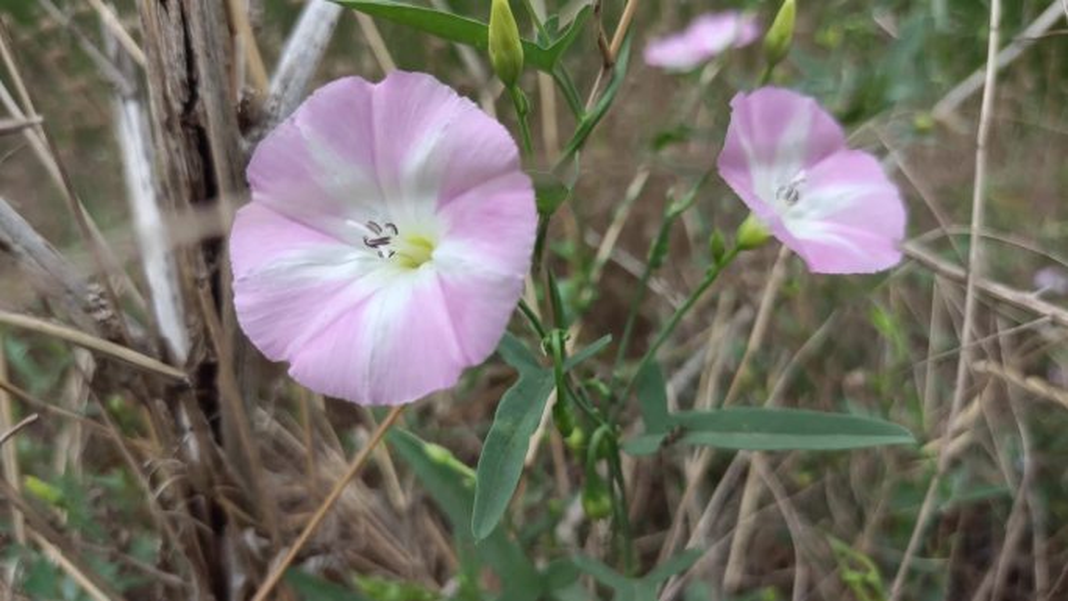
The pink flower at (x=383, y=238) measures 30 mm across.
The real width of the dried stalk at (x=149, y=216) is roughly 3 mm.
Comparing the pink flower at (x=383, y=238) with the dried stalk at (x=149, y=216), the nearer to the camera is the pink flower.
